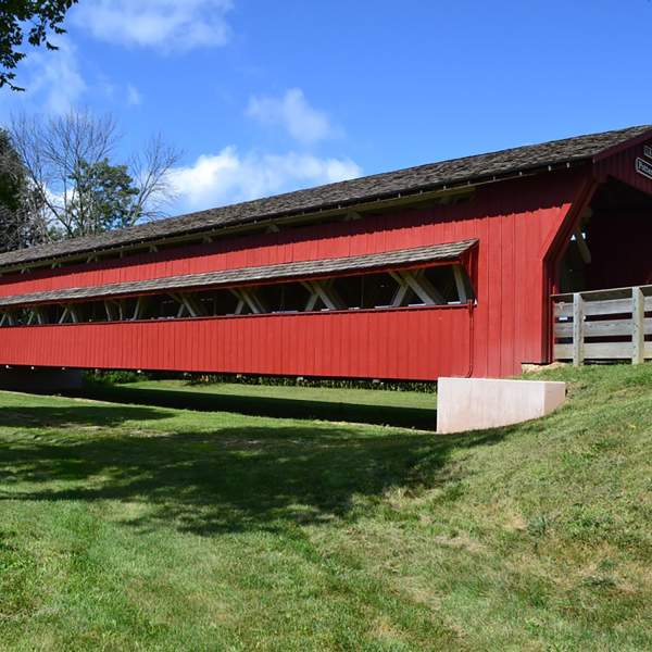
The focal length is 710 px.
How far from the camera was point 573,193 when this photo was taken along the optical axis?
41.1 feet

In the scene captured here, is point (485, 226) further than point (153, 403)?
No

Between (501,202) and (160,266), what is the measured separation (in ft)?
37.9

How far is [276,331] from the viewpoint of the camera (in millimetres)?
17188

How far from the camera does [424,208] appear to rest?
1487cm

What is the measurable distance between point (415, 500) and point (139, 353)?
1589 centimetres

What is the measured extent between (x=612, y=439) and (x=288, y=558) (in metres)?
3.39

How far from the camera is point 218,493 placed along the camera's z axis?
7562 millimetres

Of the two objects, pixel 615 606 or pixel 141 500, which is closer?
pixel 615 606

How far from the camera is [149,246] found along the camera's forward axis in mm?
21922

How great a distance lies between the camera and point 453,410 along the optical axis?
1250cm

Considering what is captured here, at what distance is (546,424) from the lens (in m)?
8.90

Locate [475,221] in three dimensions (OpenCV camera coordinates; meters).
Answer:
(2.92, -2.05, 13.91)

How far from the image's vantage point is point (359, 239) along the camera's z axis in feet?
52.3

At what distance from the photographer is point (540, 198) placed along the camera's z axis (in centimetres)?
1293

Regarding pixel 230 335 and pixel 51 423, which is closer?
pixel 51 423

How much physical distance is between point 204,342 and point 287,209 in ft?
14.6

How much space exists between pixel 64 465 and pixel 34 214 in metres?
44.4

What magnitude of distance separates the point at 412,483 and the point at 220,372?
38.6ft

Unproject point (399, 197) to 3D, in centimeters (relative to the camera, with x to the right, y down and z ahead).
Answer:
(152, -267, 1476)

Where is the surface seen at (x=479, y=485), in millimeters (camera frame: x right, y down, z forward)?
(1467, 1519, 6781)

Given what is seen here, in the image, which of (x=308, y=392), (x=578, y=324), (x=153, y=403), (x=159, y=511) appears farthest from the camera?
(x=308, y=392)

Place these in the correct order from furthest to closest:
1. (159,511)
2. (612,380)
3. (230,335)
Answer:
(230,335)
(612,380)
(159,511)
